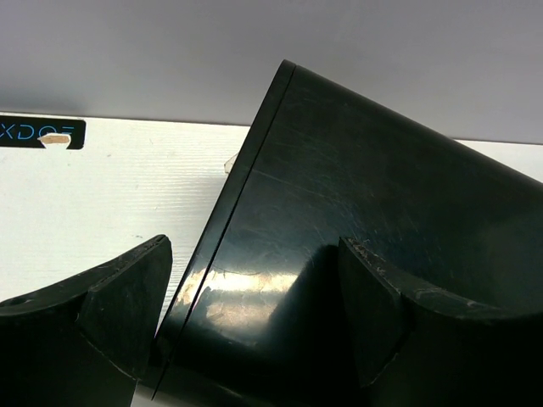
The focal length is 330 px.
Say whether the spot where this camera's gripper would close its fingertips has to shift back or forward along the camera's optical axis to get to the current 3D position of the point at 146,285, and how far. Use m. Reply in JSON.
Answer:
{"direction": "back", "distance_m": 0.031}

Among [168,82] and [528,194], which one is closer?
[528,194]

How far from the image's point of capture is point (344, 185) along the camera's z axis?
0.513ft

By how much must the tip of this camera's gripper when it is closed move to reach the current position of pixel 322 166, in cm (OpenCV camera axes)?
(3.2, -3.6, 0.7)

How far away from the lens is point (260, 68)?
0.980 feet

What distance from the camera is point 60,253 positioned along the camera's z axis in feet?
0.948

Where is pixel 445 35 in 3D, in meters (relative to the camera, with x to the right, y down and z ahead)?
(0.152, -0.145, 0.278)

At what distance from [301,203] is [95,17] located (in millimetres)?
212

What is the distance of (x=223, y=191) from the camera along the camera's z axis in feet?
0.458

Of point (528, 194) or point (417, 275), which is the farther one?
point (528, 194)

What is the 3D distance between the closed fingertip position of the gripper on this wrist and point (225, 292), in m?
0.029

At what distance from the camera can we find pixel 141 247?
5.00 inches

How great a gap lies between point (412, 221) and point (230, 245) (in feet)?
0.295

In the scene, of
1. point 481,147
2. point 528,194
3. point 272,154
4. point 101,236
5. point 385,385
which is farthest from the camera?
point 481,147

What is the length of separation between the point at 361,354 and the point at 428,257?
70 mm

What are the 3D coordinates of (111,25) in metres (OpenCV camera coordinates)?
(-0.113, -0.134, 0.243)

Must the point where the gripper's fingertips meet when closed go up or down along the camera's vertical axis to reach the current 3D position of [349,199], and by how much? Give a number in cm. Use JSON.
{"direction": "up", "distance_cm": 2.0}

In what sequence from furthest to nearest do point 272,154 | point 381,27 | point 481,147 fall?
point 481,147
point 381,27
point 272,154

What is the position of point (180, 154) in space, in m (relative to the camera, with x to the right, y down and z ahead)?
(-0.088, -0.054, 0.347)

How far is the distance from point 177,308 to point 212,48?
22.6 centimetres

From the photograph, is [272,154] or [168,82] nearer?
[272,154]

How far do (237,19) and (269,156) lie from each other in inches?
6.13

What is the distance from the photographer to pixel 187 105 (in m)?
0.339

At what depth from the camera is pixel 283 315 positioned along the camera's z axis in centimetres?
13.1

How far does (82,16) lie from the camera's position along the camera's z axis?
234 millimetres

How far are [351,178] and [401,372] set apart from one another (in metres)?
0.097

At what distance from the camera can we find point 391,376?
84 millimetres
